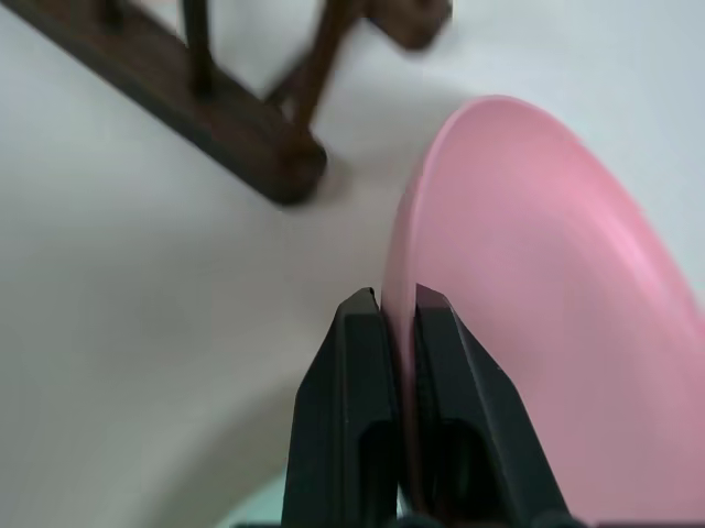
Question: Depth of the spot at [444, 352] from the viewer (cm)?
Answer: 6.9 cm

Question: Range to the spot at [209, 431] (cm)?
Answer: 14.4 cm

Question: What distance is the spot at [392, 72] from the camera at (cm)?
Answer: 20.2 cm

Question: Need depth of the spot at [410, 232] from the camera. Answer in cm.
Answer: 8.3 cm

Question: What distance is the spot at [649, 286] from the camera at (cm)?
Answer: 19.8 cm

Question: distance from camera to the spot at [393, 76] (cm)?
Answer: 20.1 cm

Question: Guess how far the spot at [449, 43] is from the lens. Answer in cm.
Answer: 21.7 cm

